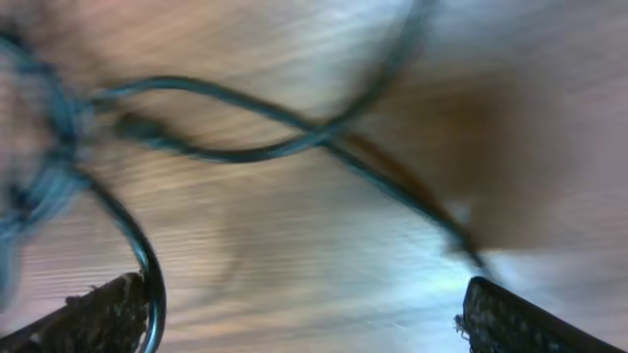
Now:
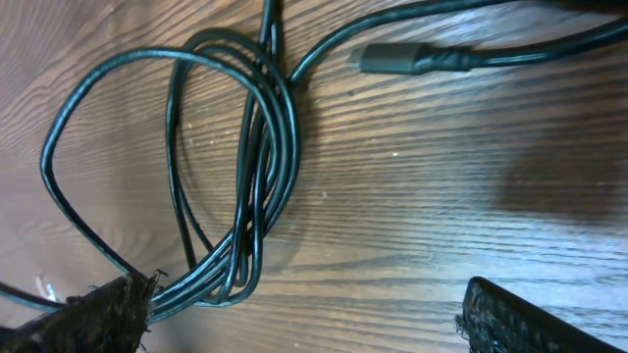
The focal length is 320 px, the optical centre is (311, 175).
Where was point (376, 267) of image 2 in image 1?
[209, 306]
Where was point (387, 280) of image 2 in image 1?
[220, 317]
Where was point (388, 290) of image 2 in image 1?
[223, 326]
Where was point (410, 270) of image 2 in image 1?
[236, 304]
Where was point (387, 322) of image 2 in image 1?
out of view
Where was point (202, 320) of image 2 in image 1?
out of view
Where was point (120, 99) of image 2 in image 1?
out of view
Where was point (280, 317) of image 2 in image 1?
out of view
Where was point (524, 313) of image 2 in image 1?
on the gripper
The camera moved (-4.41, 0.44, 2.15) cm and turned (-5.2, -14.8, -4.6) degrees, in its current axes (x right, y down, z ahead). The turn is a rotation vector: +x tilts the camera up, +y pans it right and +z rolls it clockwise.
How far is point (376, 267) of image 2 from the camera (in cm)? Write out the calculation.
Match in image 1: (209, 306)
Lens distortion: small
Corrected for the turn = (209, 306) rotated by (5.2, 14.8, 4.6) degrees = (288, 263)
Parallax in x = 288 - 376 = -88 px
Pixels from centre = 288 - 311 = -23 px
Depth = (focal length * move right - pixels from centre * move ahead) / parallax = (320 * (-4.41) - (-23) * 2.15) / (-88) = (-1411.2 - (-49.45)) / (-88) = -1361.75 / (-88) = 15.5 cm
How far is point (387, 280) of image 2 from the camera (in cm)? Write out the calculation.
Match in image 1: (220, 317)
Lens distortion: small
Corrected for the turn = (220, 317) rotated by (5.2, 14.8, 4.6) degrees = (297, 275)
Parallax in x = 297 - 387 = -90 px
Pixels from centre = 297 - 311 = -14 px
Depth = (focal length * move right - pixels from centre * move ahead) / parallax = (320 * (-4.41) - (-14) * 2.15) / (-90) = (-1411.2 - (-30.1)) / (-90) = -1381.1 / (-90) = 15.3 cm
